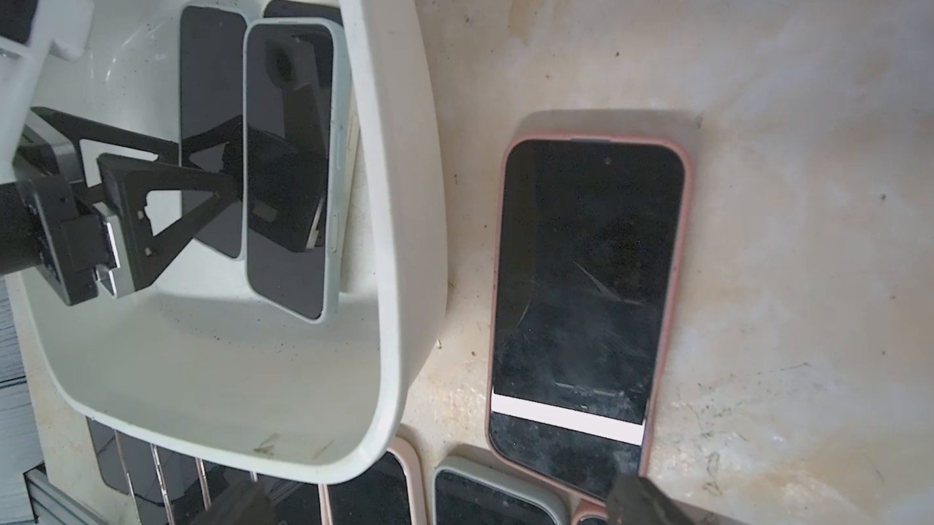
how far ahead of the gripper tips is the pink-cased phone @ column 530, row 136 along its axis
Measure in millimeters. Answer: 121
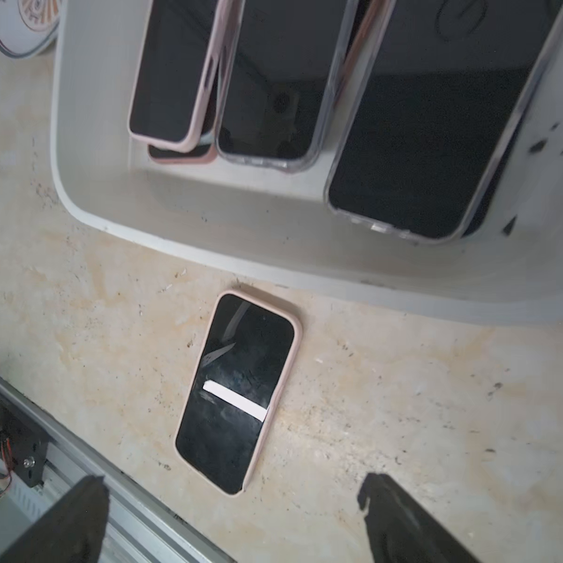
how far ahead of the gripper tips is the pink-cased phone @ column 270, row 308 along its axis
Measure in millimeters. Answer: 147
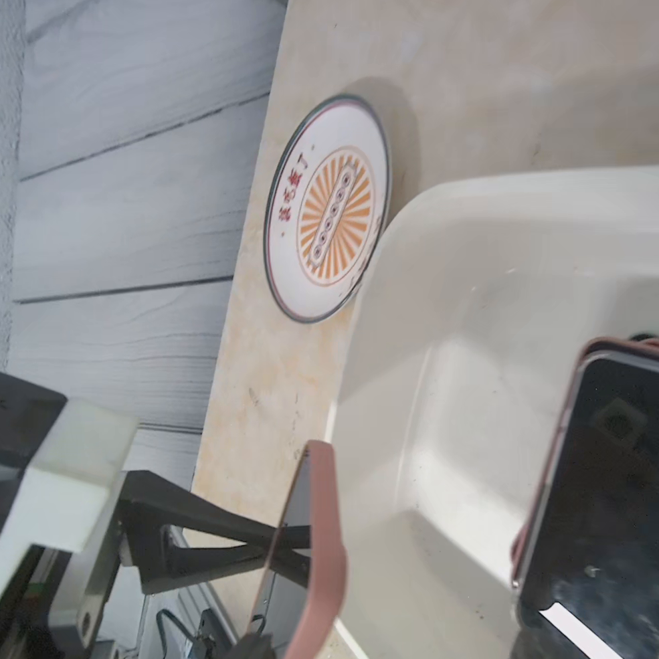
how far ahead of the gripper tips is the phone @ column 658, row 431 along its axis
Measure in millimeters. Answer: 110
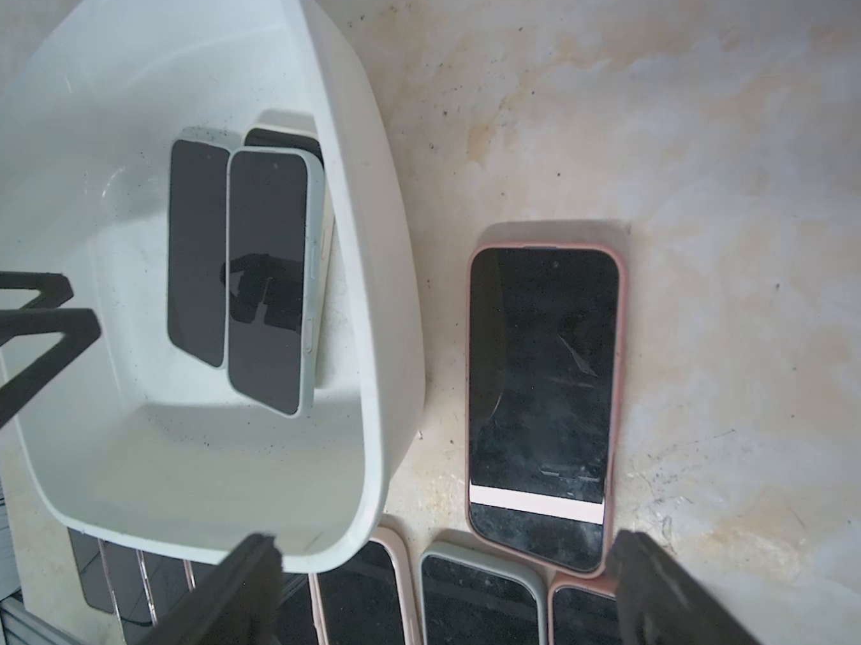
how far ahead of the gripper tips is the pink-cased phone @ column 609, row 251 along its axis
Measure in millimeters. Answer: 109
